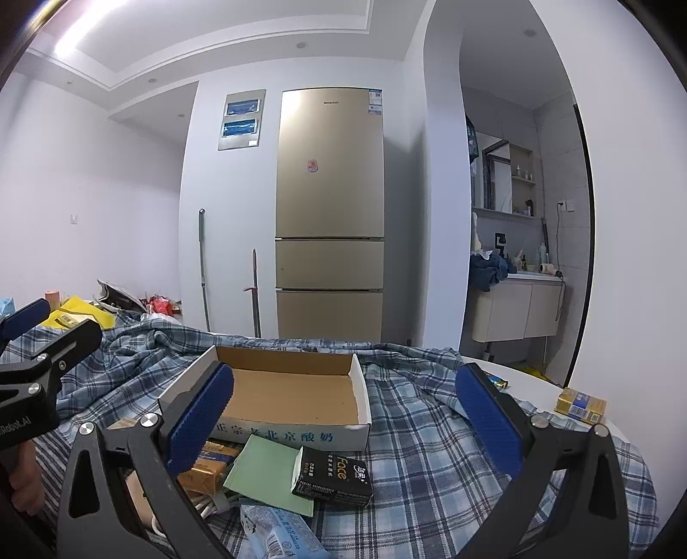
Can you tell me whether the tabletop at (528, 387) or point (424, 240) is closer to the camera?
the tabletop at (528, 387)

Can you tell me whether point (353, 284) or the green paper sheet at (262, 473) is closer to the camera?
the green paper sheet at (262, 473)

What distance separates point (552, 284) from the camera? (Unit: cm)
about 130.6 cm

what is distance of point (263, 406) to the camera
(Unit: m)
about 0.316 m

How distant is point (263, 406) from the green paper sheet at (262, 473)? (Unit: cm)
about 14.9 cm

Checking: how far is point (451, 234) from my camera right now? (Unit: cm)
about 130.1 cm

